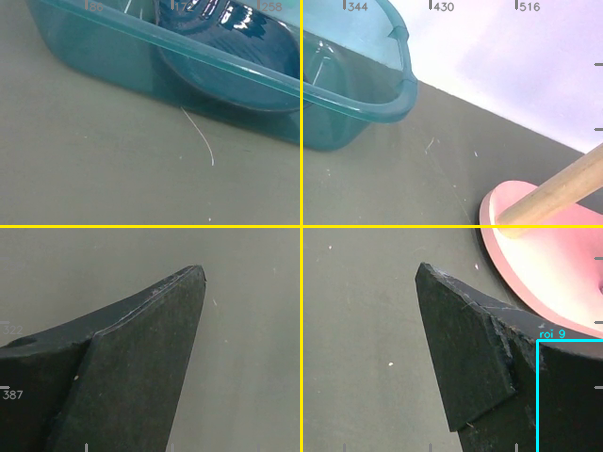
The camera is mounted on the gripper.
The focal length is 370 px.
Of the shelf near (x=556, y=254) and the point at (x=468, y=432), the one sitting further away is the shelf near (x=556, y=254).
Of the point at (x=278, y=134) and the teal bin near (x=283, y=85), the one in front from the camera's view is the teal bin near (x=283, y=85).
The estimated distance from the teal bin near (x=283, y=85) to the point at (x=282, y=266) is 14 cm.
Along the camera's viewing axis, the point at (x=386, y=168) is 41 cm out.
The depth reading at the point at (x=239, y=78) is 30 cm.
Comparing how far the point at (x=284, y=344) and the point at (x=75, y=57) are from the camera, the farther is the point at (x=75, y=57).
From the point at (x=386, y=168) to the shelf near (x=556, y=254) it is 20 cm.
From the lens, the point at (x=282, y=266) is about 30 cm away.
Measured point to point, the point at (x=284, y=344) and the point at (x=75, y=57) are 29 cm apart.
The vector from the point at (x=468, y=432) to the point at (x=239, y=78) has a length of 28 cm.
